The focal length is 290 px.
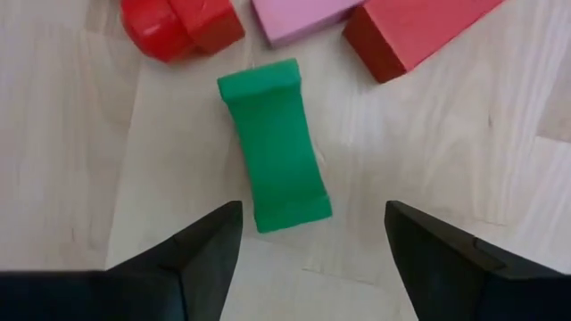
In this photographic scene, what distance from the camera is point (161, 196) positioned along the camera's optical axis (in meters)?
0.137

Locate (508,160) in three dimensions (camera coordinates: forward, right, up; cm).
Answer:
(13.8, 10.7, 0.0)

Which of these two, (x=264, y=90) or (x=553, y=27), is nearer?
(x=264, y=90)

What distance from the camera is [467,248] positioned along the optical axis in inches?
2.69

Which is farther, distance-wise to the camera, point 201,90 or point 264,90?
point 201,90

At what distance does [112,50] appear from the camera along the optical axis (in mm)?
129

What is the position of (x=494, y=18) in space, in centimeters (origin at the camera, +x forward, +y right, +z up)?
(13.1, 9.4, 6.6)

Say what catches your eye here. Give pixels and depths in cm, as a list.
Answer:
- green arch block (273, 144): 11.5 cm

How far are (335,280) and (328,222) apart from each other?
0.098 feet

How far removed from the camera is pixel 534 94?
0.135 metres

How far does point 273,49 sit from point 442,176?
0.328 feet

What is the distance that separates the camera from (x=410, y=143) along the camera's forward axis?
0.448 feet

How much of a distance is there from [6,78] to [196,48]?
8.7cm

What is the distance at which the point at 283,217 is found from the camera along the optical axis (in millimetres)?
116

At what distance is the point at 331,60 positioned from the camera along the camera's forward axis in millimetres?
132

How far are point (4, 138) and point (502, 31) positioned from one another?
23.5 centimetres

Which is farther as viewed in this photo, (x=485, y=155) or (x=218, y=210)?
(x=485, y=155)

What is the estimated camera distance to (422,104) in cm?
13.5
